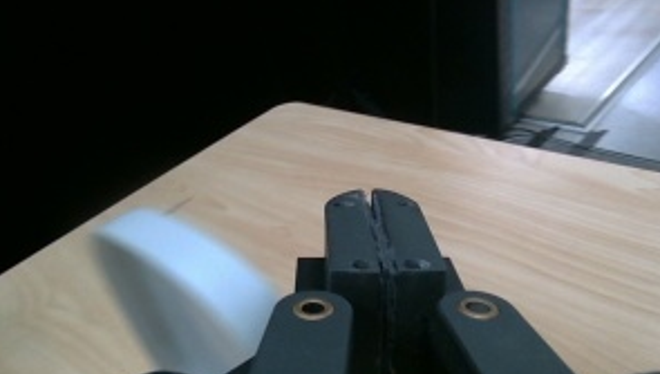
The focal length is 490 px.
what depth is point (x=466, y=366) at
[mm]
61 millimeters

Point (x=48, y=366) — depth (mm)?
328 millimeters

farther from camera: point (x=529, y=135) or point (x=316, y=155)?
point (x=529, y=135)

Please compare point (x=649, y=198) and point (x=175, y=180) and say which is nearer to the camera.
point (x=649, y=198)

